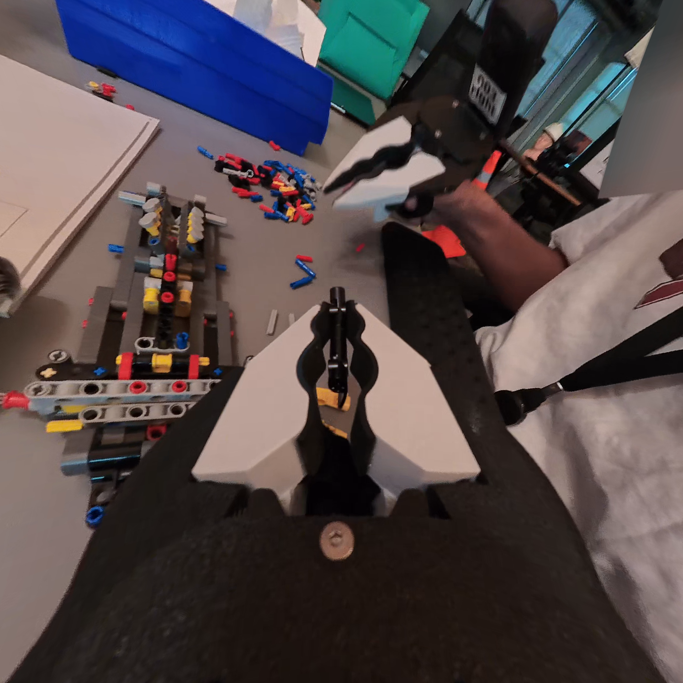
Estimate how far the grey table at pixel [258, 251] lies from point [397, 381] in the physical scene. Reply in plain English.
That's roughly 21.6 cm.
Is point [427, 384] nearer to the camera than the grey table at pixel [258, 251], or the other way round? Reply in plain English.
Should be point [427, 384].
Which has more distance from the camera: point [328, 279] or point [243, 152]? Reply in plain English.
Point [243, 152] is the farther one.
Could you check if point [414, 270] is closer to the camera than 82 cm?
yes
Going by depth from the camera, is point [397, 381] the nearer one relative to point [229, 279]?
yes
